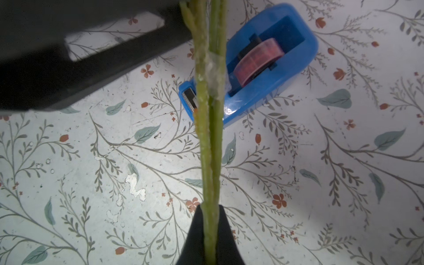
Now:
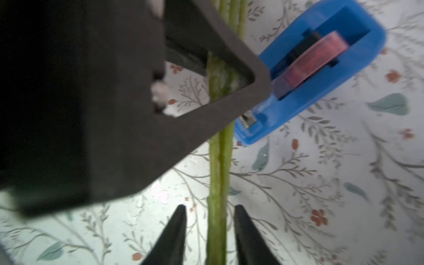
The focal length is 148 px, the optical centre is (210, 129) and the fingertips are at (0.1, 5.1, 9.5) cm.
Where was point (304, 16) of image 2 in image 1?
[253, 21]
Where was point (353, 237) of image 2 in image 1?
[307, 214]
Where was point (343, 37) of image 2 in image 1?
[279, 44]
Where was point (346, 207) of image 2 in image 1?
[301, 190]
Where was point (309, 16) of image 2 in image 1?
[257, 21]
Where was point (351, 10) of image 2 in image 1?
[291, 19]
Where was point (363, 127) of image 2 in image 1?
[314, 120]
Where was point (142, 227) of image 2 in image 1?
[123, 224]
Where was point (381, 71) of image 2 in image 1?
[329, 70]
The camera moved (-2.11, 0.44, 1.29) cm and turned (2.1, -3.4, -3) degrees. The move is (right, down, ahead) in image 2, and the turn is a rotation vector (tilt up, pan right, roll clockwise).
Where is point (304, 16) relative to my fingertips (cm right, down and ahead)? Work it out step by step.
In image 1: (253, 21)
Lens distortion: small
With the camera's turn undone = (253, 21) rotated by (-2.1, 3.4, 3) degrees = (267, 30)
Shift in x = 267 - 304 = -37 px
Pixels from centre = 267 - 210 = 57 px
Depth = (focal length * move right - pixels from centre * move ahead) / shift = (148 * (-2.11) - 57 * 1.29) / (-37) = (-312.28 - 73.53) / (-37) = -385.81 / (-37) = 10.4 cm
Right of the camera: about 6.7 cm
Down from the camera: about -7.4 cm
Offset = (right, down, depth) - fingertips = (6.7, -7.4, 10.4) - (0.1, 5.1, 9.5) = (6.6, -12.5, 0.9) cm
Between the fingers? no
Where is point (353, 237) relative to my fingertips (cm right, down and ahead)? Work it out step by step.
In image 1: (307, 214)
Lens distortion: small
With the camera's turn undone = (307, 214) rotated by (-2.1, 3.4, 3) degrees = (317, 231)
Shift in x = 317 - 353 = -36 px
Pixels from centre = 317 - 210 = 107 px
Depth = (focal length * move right - pixels from centre * move ahead) / shift = (148 * (-2.11) - 107 * 1.29) / (-36) = (-312.28 - 138.03) / (-36) = -450.31 / (-36) = 12.5 cm
Right of the camera: about 12.1 cm
Down from the camera: about 8.5 cm
Offset = (right, down, depth) - fingertips = (12.1, 8.5, 12.5) - (0.1, 5.1, 9.5) = (12.0, 3.4, 3.0) cm
Between the fingers? no
